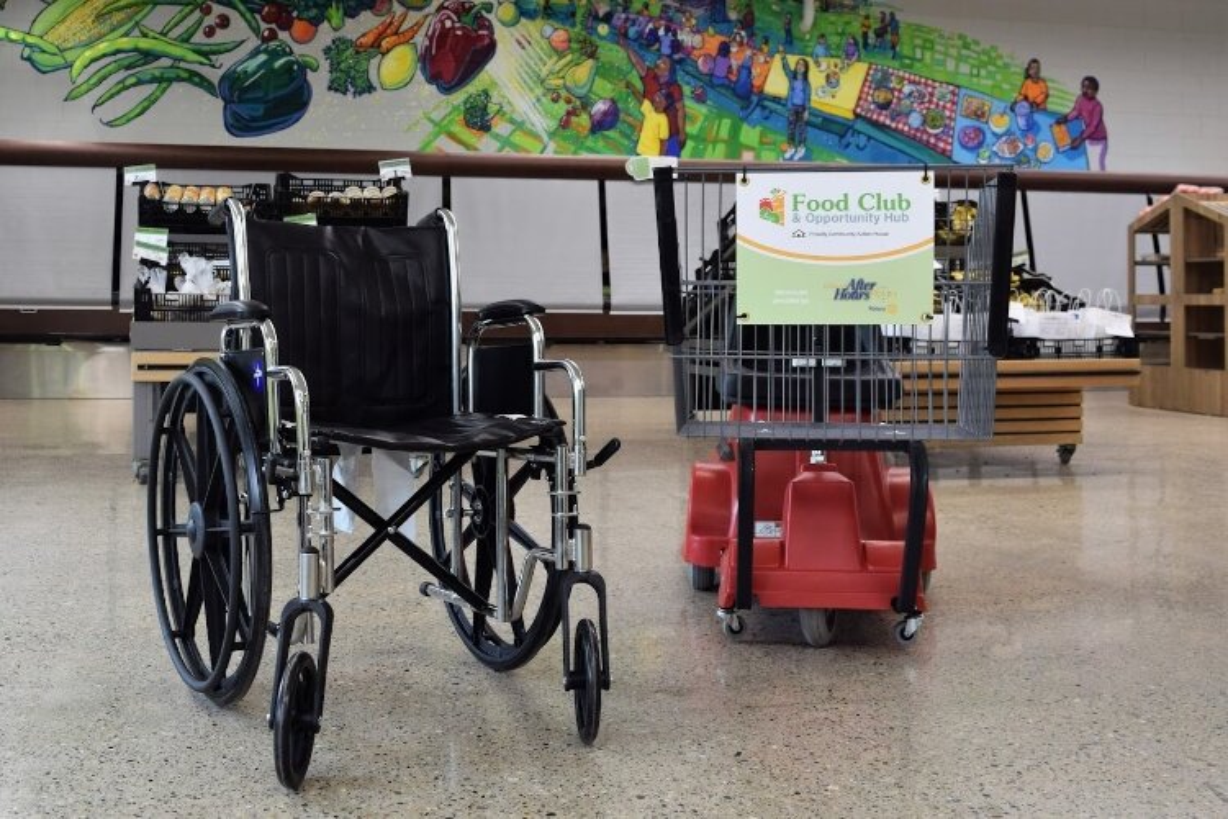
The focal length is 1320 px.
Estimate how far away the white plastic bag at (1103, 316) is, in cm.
622.3
